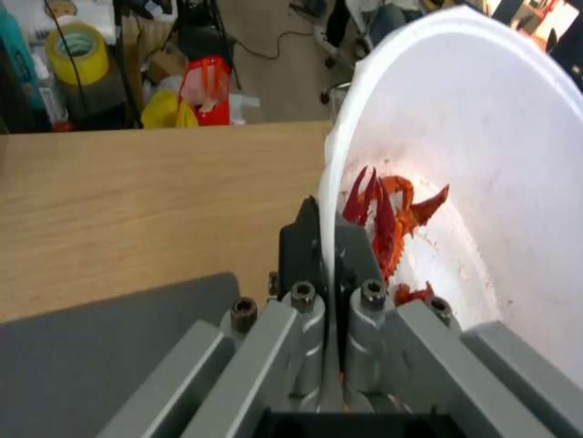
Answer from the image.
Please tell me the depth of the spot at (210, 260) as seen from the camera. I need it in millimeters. 493 mm from the camera.
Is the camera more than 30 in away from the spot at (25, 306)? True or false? False.
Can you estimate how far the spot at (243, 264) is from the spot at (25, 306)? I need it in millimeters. ~305 mm
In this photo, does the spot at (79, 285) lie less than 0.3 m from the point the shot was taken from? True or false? False.
